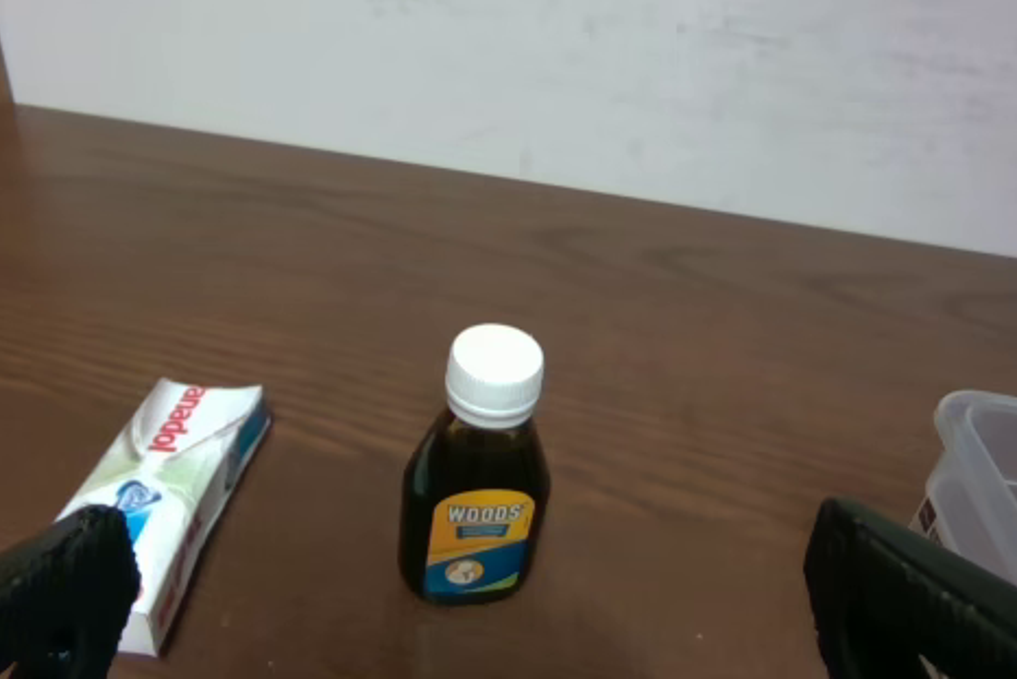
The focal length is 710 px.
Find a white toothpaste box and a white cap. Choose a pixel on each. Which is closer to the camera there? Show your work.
White toothpaste box: pixel (171, 468), depth ≈ 27.3 cm
White cap: pixel (496, 352), depth ≈ 22.1 cm
Depths: 22.1 < 27.3
Answer: white cap
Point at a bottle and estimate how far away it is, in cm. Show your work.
Pixel: (476, 483)
Edges: (410, 461), (545, 467)
Apparent size = √((545 − 410)² + (467 − 461)²) = 135 px
True size ≈ 4.6 cm
Depth = focal length × true size / apparent size = 710 × 4.6 / 135 = 24.2 cm
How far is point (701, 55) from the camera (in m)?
0.533
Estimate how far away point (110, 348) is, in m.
0.378
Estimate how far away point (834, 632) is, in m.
0.090
